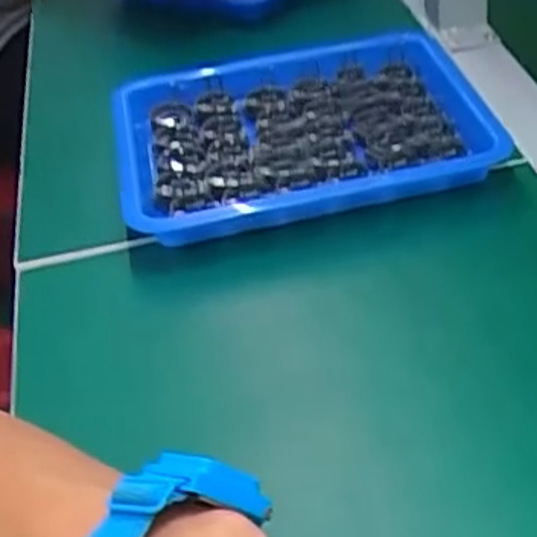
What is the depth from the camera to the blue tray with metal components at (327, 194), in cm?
54.0
